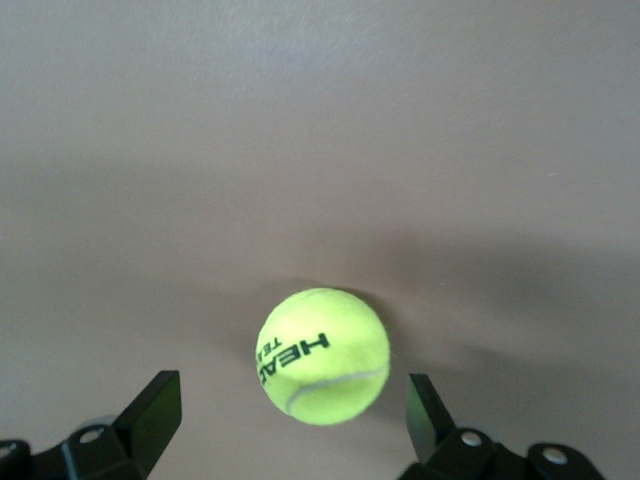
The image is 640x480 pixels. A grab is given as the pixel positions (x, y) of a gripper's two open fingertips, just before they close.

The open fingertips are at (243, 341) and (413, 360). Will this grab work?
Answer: Yes

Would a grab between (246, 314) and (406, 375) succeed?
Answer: Yes

